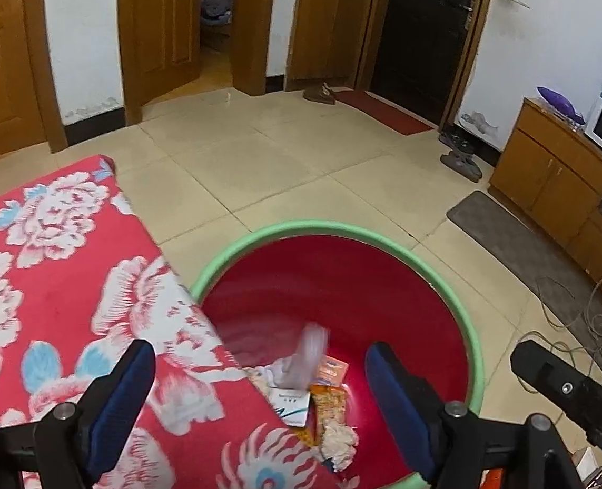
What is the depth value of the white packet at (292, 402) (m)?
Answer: 0.387
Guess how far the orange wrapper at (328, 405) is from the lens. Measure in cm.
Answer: 37.9
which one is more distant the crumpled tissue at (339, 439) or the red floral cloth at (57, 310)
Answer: crumpled tissue
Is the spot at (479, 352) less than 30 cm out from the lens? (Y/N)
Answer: Y.
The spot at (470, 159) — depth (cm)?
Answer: 180.4
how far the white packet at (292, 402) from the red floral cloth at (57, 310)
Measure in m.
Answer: 0.311
